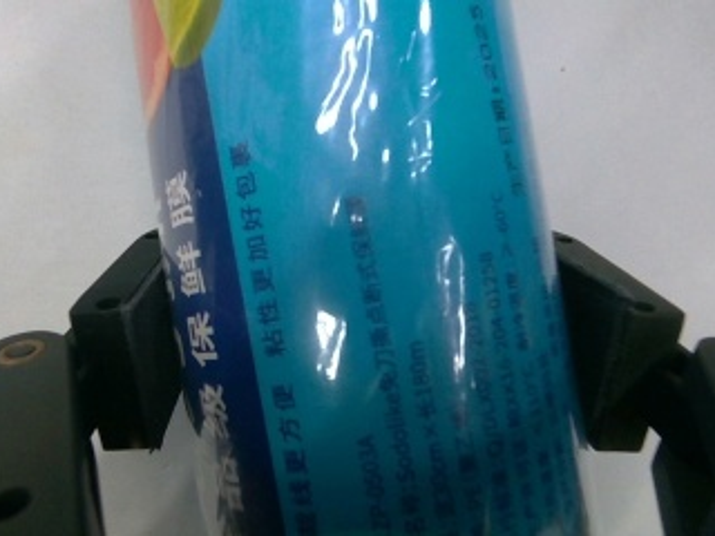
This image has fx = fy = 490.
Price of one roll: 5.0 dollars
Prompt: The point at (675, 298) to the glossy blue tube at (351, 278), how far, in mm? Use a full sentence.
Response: A string stretched from the point at (675, 298) to the glossy blue tube at (351, 278) would measure 100 millimeters.

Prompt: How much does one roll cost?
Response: One roll costs 5.0 dollars.

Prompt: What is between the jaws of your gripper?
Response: a shiny blue wrapped roll

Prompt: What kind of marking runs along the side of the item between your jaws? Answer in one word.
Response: text

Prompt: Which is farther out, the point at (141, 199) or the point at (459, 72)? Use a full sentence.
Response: Of the point at (141, 199) and the point at (459, 72), the one sitting further away is the point at (141, 199).

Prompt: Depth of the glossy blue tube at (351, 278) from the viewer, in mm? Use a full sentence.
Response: Seen from the camera, the glossy blue tube at (351, 278) lies at a depth of 58 millimeters.

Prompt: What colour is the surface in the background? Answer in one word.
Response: white

